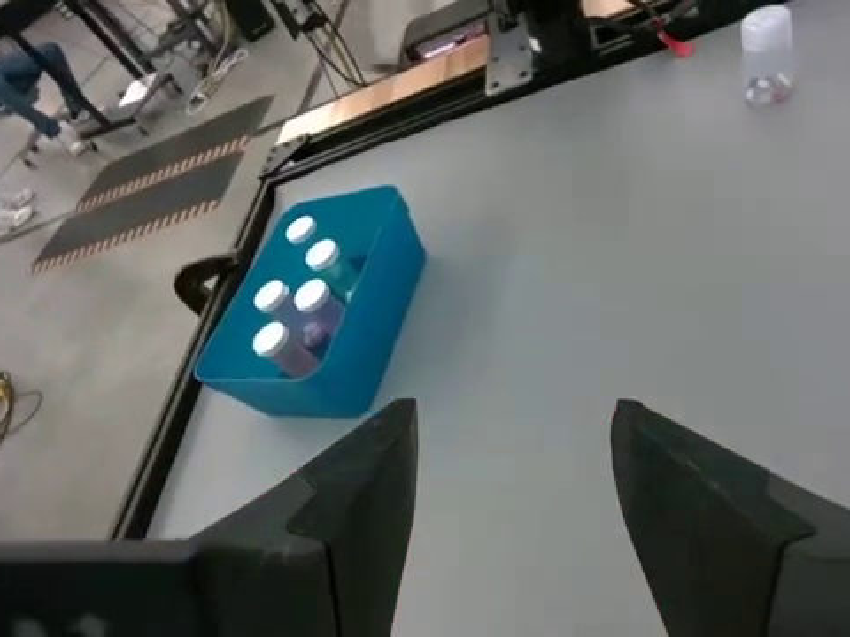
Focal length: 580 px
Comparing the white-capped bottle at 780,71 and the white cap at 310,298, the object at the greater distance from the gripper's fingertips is the white-capped bottle.
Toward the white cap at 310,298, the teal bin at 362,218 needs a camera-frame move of 1.1 in left, 2.8 in down and 2.5 in back.
